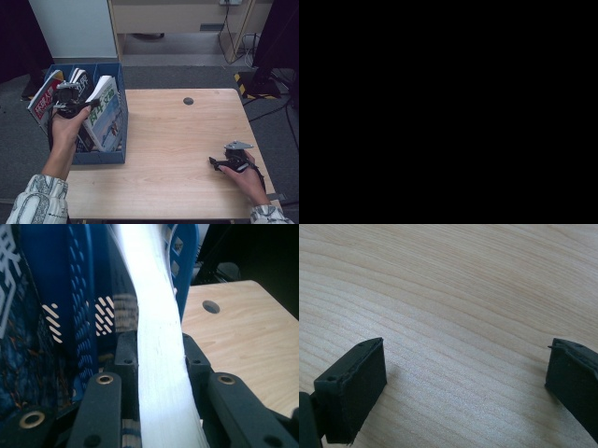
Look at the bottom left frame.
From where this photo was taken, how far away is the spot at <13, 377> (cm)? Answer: 13.2cm
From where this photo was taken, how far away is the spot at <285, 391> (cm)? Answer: 43.7cm
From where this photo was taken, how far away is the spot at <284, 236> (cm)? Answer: 133.3cm
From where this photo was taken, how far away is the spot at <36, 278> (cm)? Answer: 20.6cm
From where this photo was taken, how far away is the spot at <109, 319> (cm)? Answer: 31.4cm
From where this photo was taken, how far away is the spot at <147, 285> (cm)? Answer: 10.8cm
